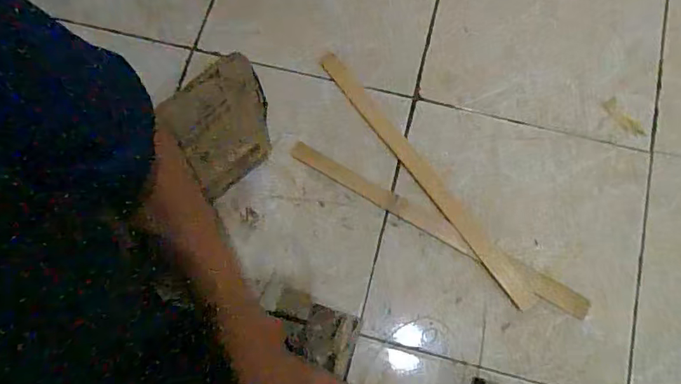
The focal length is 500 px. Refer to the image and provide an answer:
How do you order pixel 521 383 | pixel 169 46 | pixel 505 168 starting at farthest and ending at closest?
pixel 169 46 > pixel 505 168 > pixel 521 383

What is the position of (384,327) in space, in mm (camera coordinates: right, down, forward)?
(48, 150, 551)

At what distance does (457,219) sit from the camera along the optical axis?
57.4 centimetres

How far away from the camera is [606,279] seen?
54.6cm

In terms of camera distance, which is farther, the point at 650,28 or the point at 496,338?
the point at 650,28

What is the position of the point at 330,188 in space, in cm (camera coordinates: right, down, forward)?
(-1.2, -0.4, 59.3)

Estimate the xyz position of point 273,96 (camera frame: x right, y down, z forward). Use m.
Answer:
(-0.085, -0.122, 0.631)

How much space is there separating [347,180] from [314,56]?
0.580 feet

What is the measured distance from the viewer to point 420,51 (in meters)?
0.643

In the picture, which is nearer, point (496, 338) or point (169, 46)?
point (496, 338)

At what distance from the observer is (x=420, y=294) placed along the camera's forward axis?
22.03 inches

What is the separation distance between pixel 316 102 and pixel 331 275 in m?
0.220

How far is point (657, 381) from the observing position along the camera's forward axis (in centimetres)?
52.1

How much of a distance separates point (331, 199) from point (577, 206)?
287 mm

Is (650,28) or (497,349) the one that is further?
(650,28)

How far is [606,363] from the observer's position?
0.527m

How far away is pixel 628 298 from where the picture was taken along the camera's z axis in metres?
0.537

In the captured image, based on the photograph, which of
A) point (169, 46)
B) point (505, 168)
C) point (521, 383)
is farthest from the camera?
point (169, 46)

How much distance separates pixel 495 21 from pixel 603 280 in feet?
1.146

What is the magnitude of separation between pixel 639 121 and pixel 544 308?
25.8 centimetres

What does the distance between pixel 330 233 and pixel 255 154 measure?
12.6 centimetres

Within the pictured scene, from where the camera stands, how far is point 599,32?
0.619 m

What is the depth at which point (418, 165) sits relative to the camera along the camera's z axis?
59.7 centimetres
